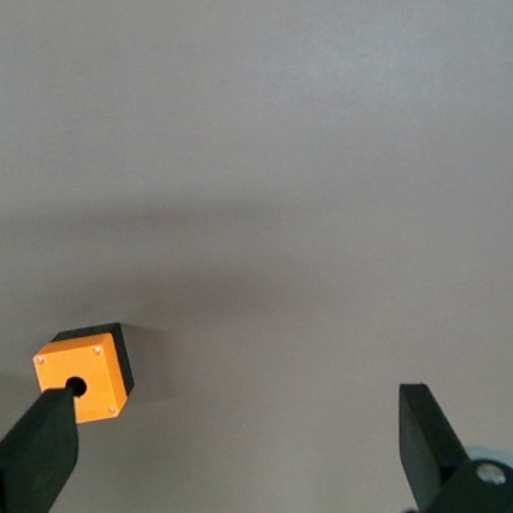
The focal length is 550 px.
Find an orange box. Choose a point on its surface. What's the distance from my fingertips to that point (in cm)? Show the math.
Where the fingertips would meet: pixel (238, 393), depth ~ 16.4 cm
Orange box: pixel (89, 354), depth ~ 53.6 cm
Forward = object depth - fingertip depth = 53.6 - 16.4 = 37.2 cm
Right of the fingertips ~ -17.0 cm
Down from the fingertips ~ 9.9 cm
Distance = sqrt(forward**2 + right**2 + down**2) = sqrt(37.2**2 + (-17.0)**2 + 9.9**2) = 42.1 cm
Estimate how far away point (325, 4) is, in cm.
54.7
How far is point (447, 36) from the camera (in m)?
0.549
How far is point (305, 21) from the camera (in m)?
0.550
